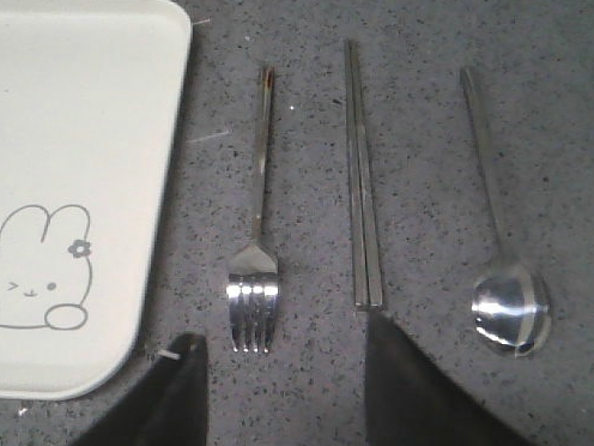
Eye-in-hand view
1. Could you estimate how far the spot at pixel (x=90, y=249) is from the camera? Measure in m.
0.308
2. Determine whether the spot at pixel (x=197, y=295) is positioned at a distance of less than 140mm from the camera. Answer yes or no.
No.
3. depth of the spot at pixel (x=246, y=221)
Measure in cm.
31.8
